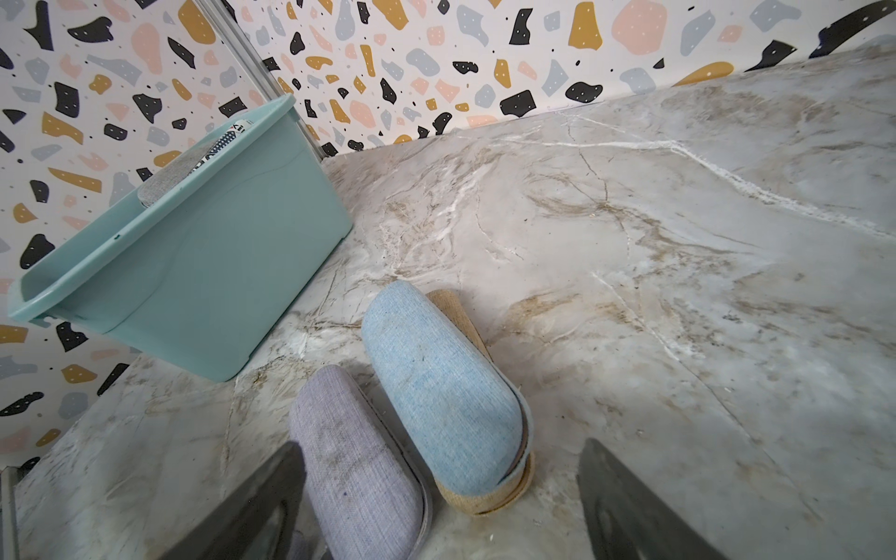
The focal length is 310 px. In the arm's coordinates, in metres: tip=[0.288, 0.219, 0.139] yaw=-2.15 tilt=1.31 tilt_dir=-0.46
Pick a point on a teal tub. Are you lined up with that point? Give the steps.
Teal tub: at (182, 276)
Spot straight below the gripper: (531, 539)
Gap right in the image ≈ -0.278 m
Gap up in the image ≈ 0.189 m
Image right, in the arm's axes = (cos(yaw), sin(yaw)) = (cos(-2.15), sin(-2.15)) = (-0.547, -0.837)
Image up, in the arm's axes = (-sin(yaw), cos(yaw)) = (0.837, -0.547)
Move = gap right × image right + gap up × image up = -0.278 × (-0.547, -0.837) + 0.189 × (0.837, -0.547) = (0.310, 0.129) m
New position = tip + move = (0.288, 0.219) + (0.310, 0.129) = (0.598, 0.348) m
Length of the move = √(0.310² + 0.129²) = 0.336 m
Lined up (within 0.02 m)? 0.336 ≥ 0.02, so no
